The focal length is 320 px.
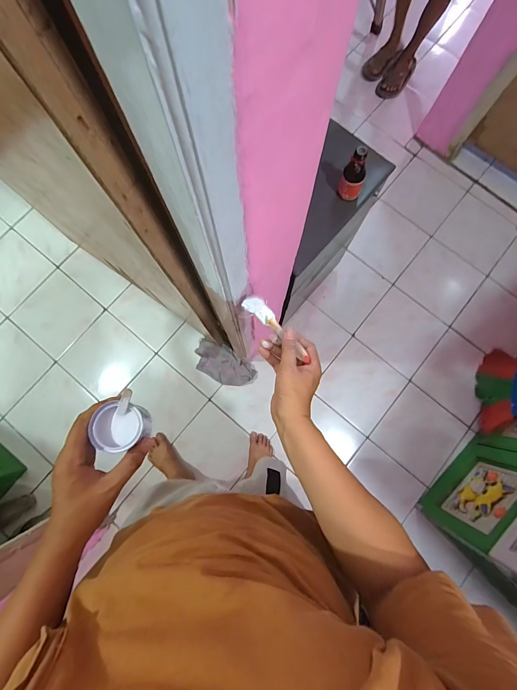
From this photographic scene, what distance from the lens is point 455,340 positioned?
134.7 cm

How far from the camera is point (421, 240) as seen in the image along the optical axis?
1396mm

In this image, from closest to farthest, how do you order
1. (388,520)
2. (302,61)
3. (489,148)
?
(302,61)
(388,520)
(489,148)

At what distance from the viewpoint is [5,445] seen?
128.4 centimetres

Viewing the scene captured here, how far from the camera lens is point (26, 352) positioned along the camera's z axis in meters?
1.349

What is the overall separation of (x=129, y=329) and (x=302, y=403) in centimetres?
112.2

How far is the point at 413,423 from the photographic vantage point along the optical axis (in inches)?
51.01

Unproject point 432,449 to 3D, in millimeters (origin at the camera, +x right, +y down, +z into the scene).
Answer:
(698, 417, 1271)

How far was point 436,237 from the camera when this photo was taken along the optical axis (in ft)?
4.905

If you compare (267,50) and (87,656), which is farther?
(87,656)

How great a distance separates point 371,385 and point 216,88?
127.7cm

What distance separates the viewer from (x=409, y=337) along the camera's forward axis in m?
1.395

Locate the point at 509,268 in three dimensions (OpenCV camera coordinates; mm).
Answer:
(1163, -353, 1473)

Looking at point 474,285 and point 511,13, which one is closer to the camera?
point 511,13

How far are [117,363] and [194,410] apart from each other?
0.393 meters

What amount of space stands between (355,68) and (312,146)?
1.787 meters

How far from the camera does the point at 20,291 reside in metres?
1.374

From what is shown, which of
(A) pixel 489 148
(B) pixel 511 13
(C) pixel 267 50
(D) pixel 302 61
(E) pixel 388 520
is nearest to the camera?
(C) pixel 267 50

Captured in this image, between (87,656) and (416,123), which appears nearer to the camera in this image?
(87,656)

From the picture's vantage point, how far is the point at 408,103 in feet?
5.131

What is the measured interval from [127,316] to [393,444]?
1242mm

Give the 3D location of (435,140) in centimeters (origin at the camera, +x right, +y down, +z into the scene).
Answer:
(79.4, -91.4, 142.2)

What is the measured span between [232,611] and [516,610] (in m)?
1.538
